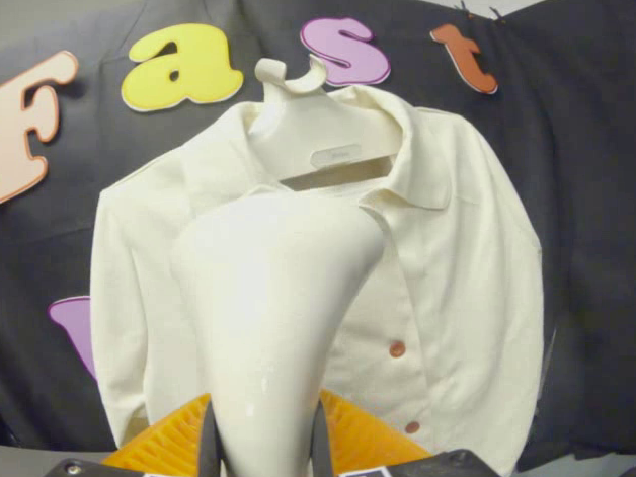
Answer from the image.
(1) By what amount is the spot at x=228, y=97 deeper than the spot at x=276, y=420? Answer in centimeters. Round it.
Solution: 47 cm
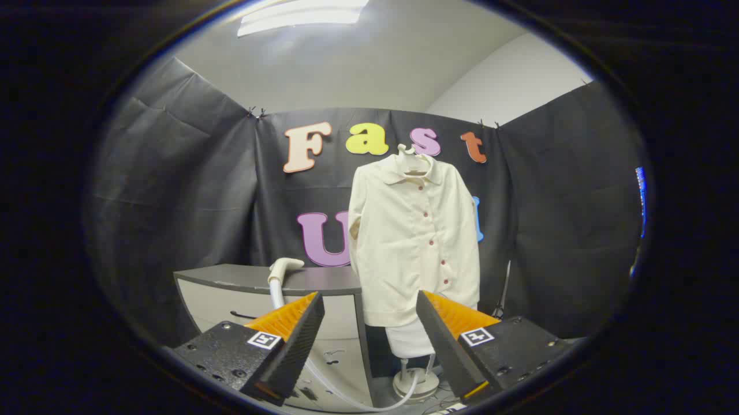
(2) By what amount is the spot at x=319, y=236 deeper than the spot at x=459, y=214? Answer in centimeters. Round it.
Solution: 25 cm
